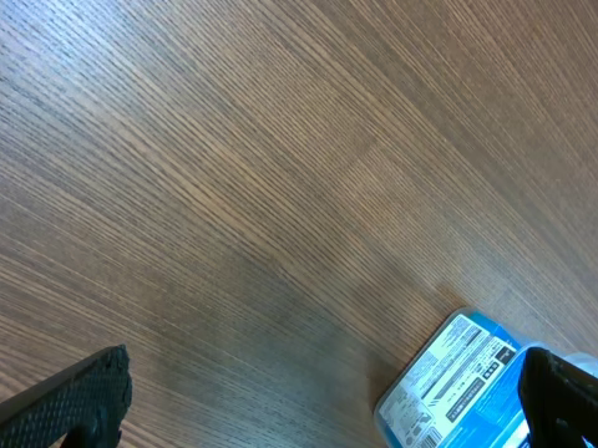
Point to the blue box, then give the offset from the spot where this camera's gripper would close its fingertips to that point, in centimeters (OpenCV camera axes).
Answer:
(457, 378), offset (10.0, 6.9, 16.6)

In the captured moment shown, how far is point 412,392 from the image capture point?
0.899 feet

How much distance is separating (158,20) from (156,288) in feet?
0.448

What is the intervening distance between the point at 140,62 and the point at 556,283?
332 mm

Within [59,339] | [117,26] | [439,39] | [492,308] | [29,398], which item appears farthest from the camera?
[492,308]

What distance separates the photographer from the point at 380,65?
0.233 meters

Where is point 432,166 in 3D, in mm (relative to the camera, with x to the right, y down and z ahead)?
(87, -38, 257)

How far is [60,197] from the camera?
0.204 m

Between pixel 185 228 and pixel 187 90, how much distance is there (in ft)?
0.236

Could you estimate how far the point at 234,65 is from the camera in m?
0.212

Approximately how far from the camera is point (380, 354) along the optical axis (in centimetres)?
27.9

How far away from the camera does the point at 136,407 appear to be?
0.239m

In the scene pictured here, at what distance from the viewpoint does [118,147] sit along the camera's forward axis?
0.206m

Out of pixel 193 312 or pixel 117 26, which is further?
pixel 193 312

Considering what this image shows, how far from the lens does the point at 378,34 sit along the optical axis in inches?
9.01

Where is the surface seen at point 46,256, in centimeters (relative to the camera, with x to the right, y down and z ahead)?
(-12.5, 1.6, 20.9)

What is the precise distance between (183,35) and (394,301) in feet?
0.665

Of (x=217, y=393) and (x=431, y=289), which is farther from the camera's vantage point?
(x=431, y=289)
